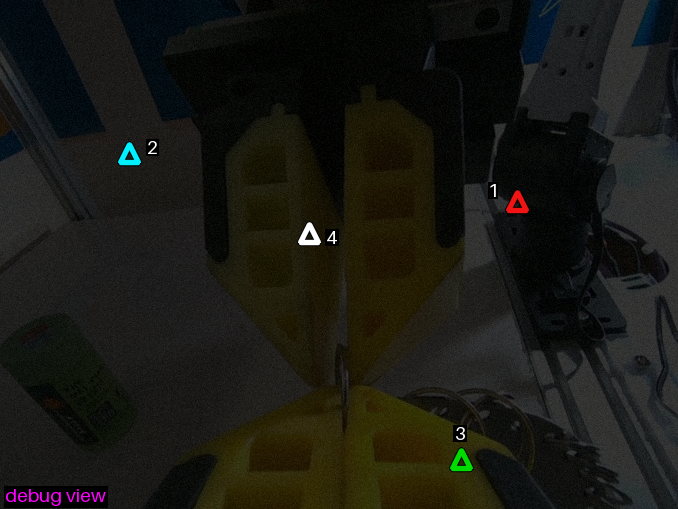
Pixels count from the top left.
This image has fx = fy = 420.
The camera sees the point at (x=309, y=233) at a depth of 97 millimeters.
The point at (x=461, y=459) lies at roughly 62 millimeters from the camera.
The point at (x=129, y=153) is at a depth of 751 millimeters.
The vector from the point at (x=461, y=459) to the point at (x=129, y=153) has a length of 824 millimeters.
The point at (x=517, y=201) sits 360 millimeters from the camera.
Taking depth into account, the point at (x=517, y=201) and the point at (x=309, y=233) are 312 millimeters apart.
